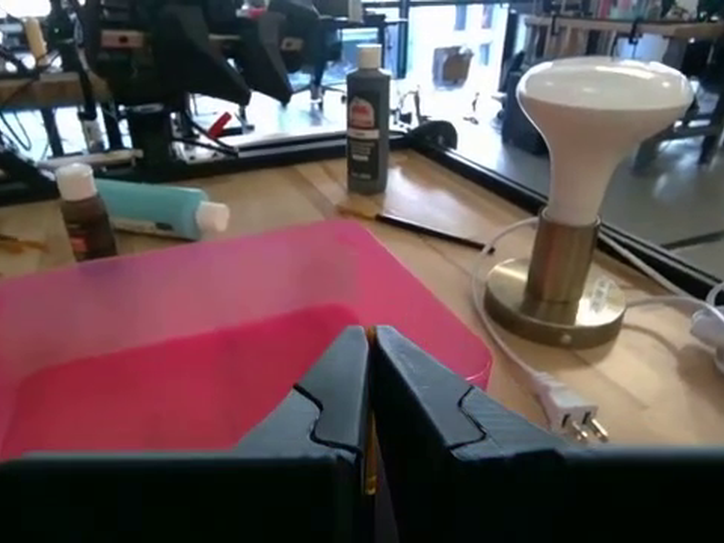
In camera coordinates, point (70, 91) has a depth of 140cm.
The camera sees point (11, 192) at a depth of 56cm.
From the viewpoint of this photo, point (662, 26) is 283cm away.
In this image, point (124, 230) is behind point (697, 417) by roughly 21cm.
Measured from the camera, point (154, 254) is 32cm away.
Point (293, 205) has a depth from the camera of 56cm.
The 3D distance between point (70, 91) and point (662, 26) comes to 305cm.
